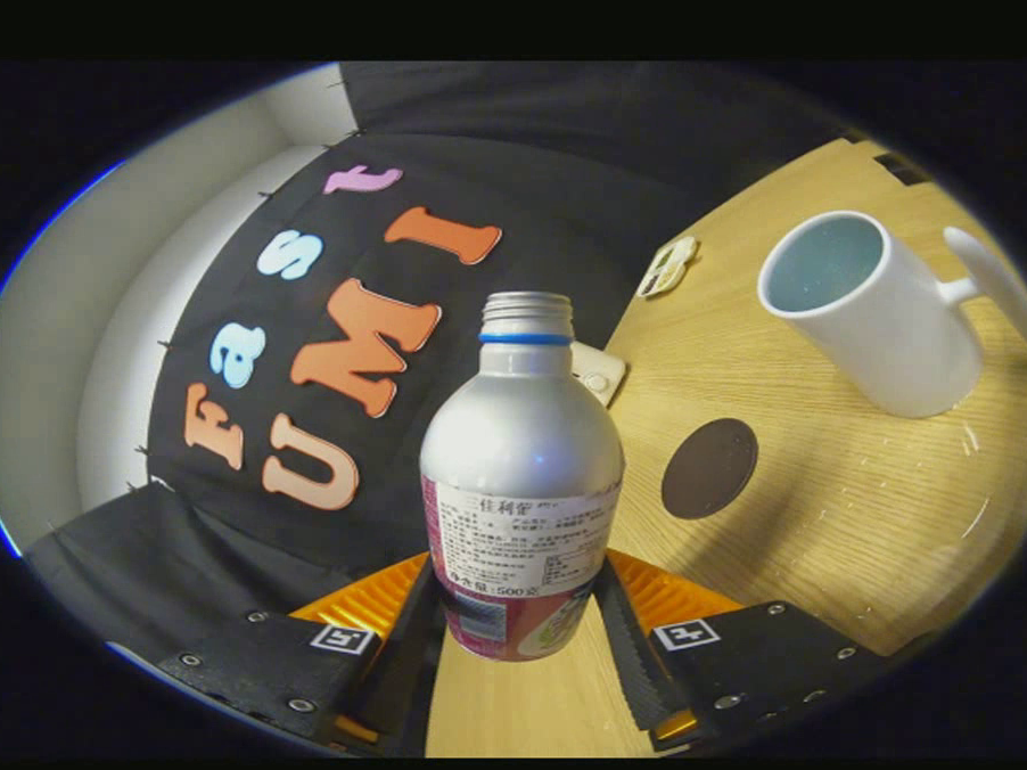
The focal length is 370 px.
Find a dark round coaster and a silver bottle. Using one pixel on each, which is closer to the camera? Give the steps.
Dark round coaster: at (714, 485), depth ~ 21.4 cm
Silver bottle: at (522, 459), depth ~ 9.1 cm
Comparison: 9.1 < 21.4
Closer: silver bottle
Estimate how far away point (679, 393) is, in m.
0.323
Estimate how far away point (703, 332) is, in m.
0.324
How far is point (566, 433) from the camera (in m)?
0.094
